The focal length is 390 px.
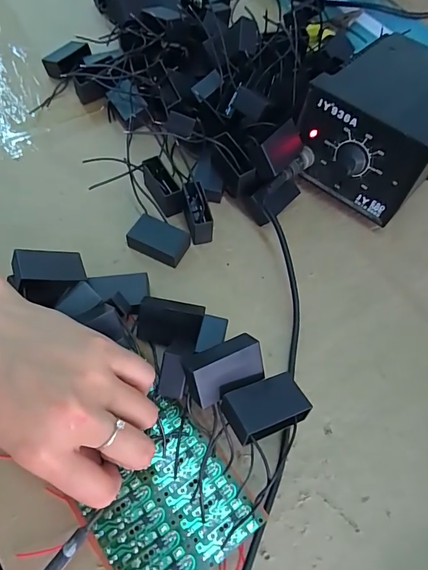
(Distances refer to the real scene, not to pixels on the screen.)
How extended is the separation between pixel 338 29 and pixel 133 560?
23.29 inches

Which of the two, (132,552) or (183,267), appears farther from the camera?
(183,267)

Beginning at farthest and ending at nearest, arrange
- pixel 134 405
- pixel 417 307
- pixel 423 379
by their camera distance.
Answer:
1. pixel 417 307
2. pixel 423 379
3. pixel 134 405

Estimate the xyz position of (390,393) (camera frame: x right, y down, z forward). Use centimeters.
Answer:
(13.5, 8.4, 29.8)

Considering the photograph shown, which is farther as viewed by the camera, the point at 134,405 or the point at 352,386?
the point at 352,386

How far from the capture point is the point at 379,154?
328mm

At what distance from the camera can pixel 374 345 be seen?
31.9 centimetres

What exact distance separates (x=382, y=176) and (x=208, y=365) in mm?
226

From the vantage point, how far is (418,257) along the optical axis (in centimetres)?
36.0

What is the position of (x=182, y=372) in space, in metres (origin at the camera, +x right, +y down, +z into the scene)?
(-0.020, 0.056, 0.243)

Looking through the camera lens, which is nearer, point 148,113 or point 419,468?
point 419,468

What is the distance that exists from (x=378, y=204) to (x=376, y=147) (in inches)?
1.96

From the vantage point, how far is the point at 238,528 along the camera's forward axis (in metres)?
0.231

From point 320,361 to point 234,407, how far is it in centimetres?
10.7

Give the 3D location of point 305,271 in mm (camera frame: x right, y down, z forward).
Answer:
(80, -11, 346)

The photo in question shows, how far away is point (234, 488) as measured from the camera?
244 millimetres

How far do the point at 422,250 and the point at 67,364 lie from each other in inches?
12.66

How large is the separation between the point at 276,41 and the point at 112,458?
413 millimetres

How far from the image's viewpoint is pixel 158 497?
0.781 feet

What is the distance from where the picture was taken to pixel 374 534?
0.246 metres

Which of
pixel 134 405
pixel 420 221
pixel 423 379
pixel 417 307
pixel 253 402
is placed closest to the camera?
pixel 134 405

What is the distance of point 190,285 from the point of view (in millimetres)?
332

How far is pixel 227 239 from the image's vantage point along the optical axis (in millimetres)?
359
